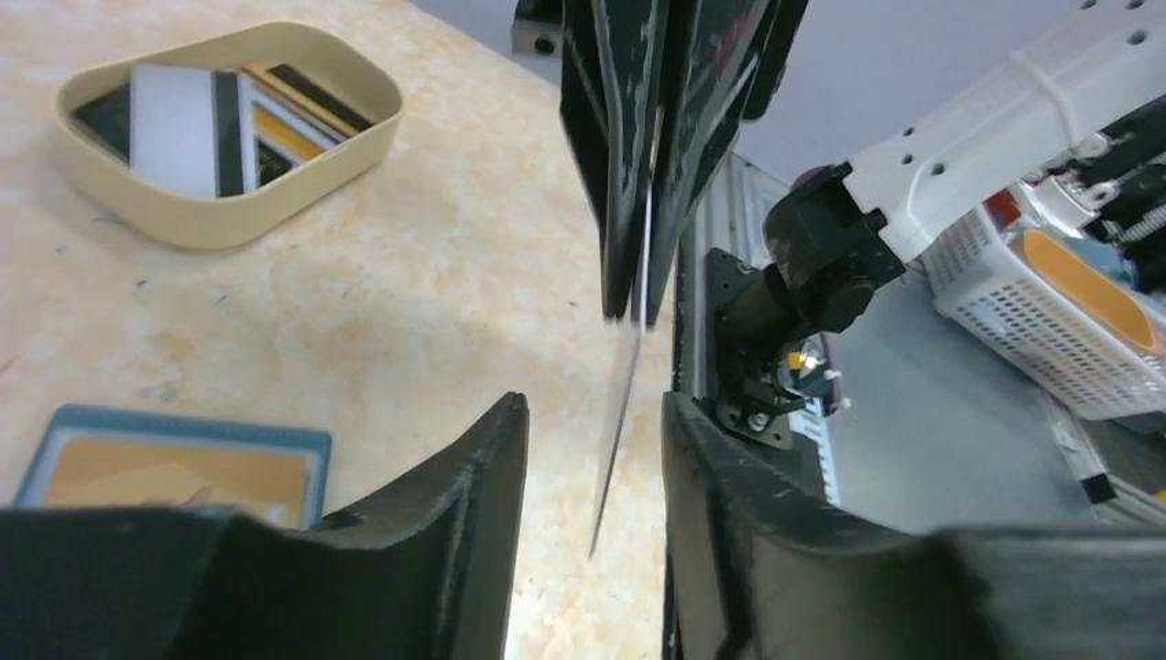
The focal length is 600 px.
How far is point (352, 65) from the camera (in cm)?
40.4
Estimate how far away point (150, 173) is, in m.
0.288
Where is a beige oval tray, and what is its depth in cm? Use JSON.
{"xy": [195, 223], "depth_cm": 28.8}
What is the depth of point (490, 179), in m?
0.466
